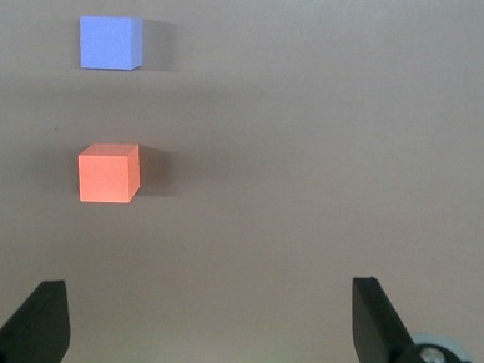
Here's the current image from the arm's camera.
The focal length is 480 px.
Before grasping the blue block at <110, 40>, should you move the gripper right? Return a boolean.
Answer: False
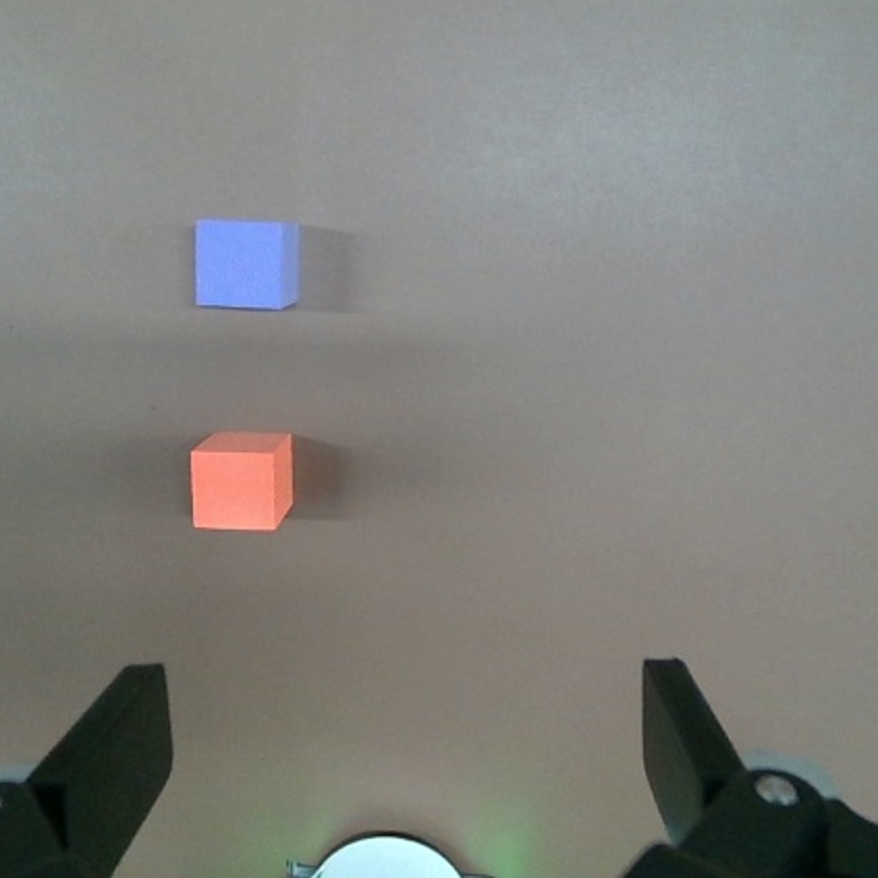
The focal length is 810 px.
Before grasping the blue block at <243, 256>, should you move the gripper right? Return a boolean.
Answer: False
